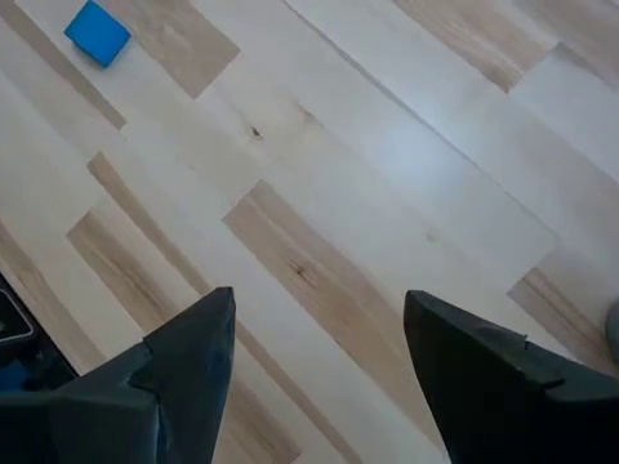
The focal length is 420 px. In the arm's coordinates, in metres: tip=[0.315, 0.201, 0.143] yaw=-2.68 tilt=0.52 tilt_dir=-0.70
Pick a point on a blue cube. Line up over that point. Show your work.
Blue cube: pixel (97, 31)
Going straight down, the gripper lands at: (355, 293)
Error right in the picture ≈ -0.169 m
Error up in the picture ≈ 0.177 m
Picture right, in the arm's axes = (cos(yaw), sin(yaw)) = (cos(-2.68), sin(-2.68)) = (-0.895, -0.445)
Picture up, in the arm's axes = (-sin(yaw), cos(yaw)) = (0.445, -0.895)
Move = error right × picture right + error up × picture up = -0.169 × (-0.895, -0.445) + 0.177 × (0.445, -0.895) = (0.230, -0.083) m
Goal = tip + move = (0.315, 0.201) + (0.230, -0.083) = (0.545, 0.118) m
Length of the move = √(0.230² + (-0.083)²) = 0.245 m
Lined up to begin with (within 0.02 m)? 0.245 ≥ 0.02, so no
